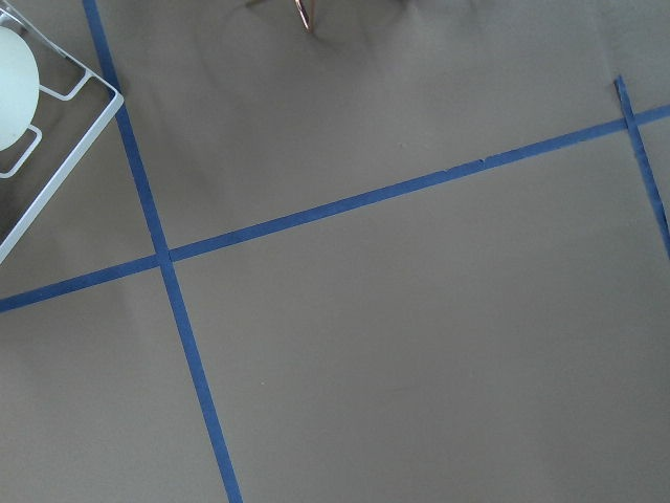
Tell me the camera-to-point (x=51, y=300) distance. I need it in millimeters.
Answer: 370
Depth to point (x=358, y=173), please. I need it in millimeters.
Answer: 393
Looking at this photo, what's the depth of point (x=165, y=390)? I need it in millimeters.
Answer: 375
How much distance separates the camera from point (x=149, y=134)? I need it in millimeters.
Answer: 381
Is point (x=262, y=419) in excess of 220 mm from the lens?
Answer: yes
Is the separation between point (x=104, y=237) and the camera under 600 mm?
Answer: yes
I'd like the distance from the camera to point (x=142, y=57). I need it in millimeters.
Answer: 382
